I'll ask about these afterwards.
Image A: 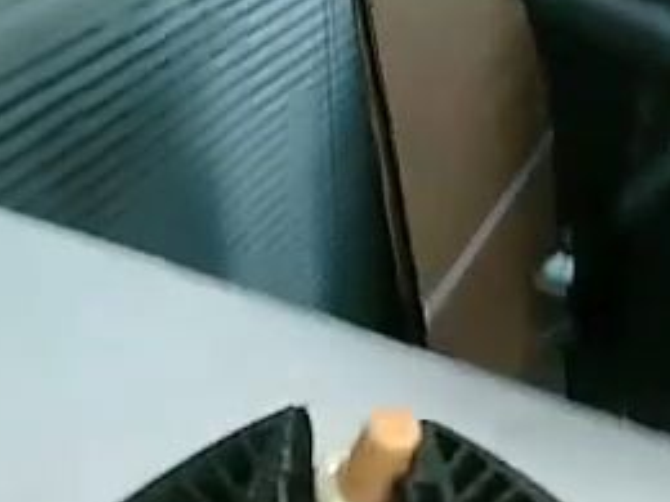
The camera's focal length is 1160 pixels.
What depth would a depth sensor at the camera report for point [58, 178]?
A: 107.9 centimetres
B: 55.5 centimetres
A: 107.9 centimetres
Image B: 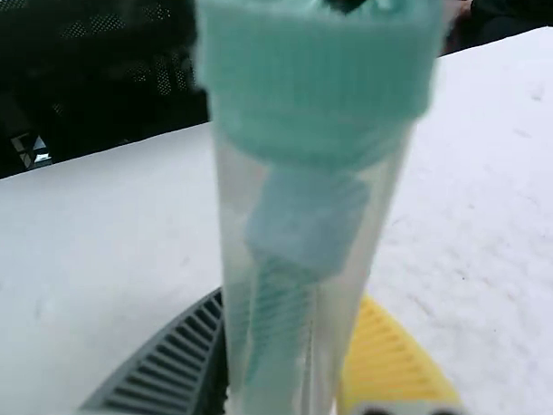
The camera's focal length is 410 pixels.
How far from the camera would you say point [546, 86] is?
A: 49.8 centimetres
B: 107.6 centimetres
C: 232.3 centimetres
A: 49.8 centimetres
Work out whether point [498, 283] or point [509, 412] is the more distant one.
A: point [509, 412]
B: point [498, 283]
B: point [498, 283]
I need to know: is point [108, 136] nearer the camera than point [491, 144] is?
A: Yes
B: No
B: No
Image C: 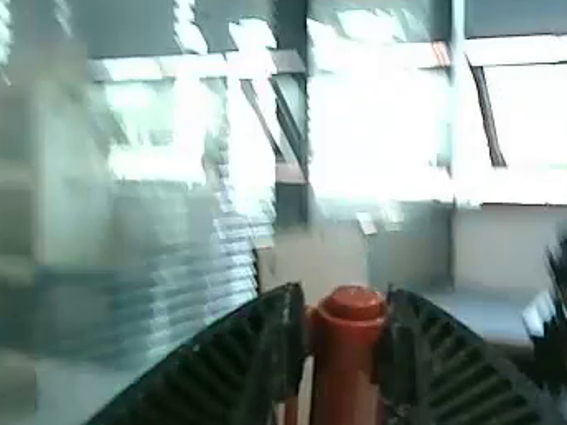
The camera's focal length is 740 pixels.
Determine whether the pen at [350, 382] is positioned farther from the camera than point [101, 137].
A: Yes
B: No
B: No
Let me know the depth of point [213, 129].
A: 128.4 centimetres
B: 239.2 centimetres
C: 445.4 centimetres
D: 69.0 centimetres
A: 128.4 centimetres
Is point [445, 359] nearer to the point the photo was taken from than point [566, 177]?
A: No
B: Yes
B: Yes
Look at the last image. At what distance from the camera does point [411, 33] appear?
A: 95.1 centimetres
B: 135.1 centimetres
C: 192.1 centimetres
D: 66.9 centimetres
C: 192.1 centimetres
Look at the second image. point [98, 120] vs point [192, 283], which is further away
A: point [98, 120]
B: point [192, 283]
A: point [98, 120]
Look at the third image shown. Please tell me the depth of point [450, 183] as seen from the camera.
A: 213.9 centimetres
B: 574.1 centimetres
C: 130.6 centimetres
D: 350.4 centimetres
A: 213.9 centimetres
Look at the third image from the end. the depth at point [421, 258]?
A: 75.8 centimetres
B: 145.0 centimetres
B: 145.0 centimetres
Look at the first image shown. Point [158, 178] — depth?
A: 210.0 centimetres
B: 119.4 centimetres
B: 119.4 centimetres
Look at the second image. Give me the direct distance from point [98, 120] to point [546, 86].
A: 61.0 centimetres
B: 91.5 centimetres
A: 61.0 centimetres
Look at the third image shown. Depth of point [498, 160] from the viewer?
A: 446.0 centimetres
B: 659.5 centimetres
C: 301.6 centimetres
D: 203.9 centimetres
D: 203.9 centimetres
